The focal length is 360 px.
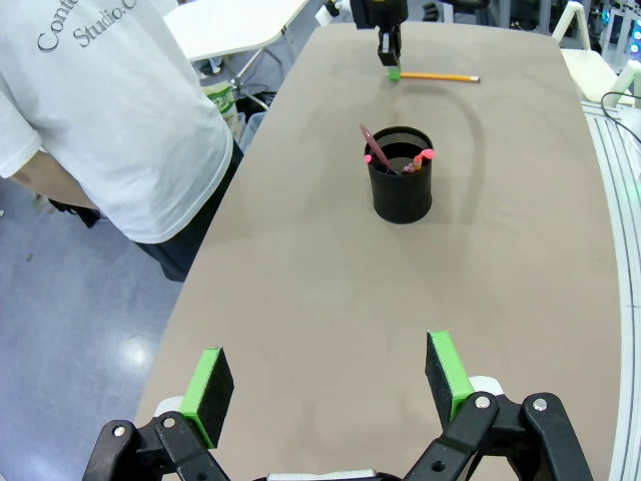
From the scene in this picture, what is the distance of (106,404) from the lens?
145.1 cm

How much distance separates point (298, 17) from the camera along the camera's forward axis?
9.366 ft

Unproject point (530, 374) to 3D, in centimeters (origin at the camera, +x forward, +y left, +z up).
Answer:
(34.8, -23.3, -14.2)

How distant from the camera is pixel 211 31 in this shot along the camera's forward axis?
0.98 m

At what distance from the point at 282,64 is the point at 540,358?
8.563 ft

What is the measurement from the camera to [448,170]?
508mm

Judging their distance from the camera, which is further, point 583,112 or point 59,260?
point 59,260

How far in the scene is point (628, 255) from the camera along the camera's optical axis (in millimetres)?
495

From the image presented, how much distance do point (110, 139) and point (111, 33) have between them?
16.5cm

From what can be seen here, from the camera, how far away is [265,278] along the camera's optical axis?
48.7 centimetres

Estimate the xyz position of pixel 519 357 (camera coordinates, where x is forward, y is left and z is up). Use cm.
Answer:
(36.1, -22.3, -12.4)

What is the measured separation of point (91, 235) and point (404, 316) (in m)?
2.31

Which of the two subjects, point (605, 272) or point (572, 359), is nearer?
point (572, 359)

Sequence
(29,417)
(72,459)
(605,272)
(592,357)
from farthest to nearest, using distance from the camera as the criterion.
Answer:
(29,417), (72,459), (605,272), (592,357)

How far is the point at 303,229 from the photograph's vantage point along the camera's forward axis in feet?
1.68

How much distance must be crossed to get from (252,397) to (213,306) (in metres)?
0.14

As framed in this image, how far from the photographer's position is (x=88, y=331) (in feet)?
5.54

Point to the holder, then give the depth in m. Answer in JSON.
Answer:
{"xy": [401, 191], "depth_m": 0.422}
